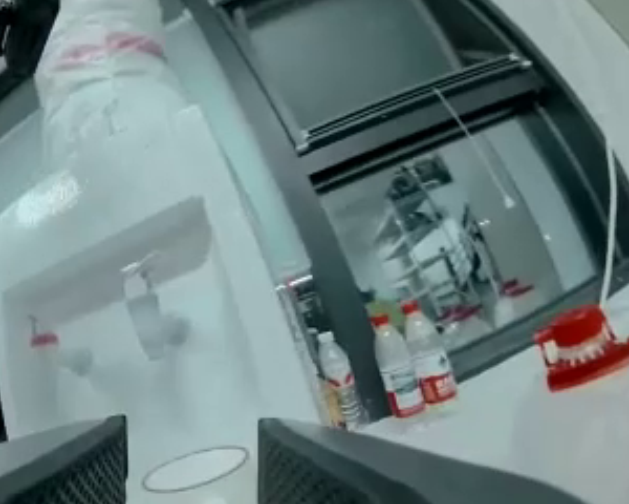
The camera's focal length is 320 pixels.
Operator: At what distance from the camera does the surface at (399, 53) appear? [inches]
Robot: ~49.7 inches
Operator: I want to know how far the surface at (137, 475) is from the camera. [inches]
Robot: ~8.6 inches
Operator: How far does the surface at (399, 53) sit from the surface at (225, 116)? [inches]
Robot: ~30.6 inches
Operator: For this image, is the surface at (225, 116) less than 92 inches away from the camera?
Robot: yes
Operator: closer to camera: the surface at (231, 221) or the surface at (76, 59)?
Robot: the surface at (231, 221)
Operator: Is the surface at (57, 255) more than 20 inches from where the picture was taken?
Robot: no
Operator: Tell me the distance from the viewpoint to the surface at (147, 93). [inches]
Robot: ~14.7 inches
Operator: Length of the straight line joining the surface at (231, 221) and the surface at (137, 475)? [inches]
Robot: ~9.6 inches
